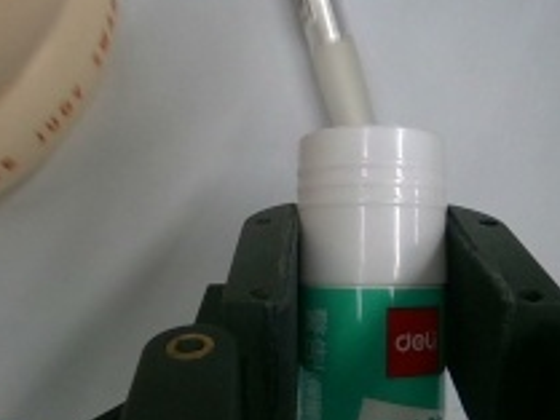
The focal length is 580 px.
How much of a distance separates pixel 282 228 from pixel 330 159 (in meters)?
0.01

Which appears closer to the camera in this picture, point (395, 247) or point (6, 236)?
point (395, 247)

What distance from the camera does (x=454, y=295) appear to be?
8.4 centimetres

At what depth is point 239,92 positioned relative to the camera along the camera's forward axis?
0.498 feet

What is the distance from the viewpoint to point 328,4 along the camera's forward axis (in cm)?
15.1

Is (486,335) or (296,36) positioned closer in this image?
(486,335)

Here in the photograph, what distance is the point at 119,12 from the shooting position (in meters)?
0.15

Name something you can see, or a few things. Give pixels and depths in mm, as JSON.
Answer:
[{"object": "glue stick", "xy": [371, 338], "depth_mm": 76}]

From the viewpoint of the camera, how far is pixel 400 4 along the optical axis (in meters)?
0.16

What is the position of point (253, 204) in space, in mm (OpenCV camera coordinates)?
(-6, -1, 146)

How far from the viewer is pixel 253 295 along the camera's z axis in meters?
0.07

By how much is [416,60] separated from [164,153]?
0.07 m

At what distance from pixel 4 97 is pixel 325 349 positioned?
76mm

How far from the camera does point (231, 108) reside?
0.15 metres

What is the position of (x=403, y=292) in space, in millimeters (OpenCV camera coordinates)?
(17, 11, 77)

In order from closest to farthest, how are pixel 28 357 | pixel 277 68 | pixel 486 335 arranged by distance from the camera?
pixel 486 335 < pixel 28 357 < pixel 277 68

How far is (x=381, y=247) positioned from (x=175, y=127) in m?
0.09

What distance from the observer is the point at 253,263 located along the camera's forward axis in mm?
79
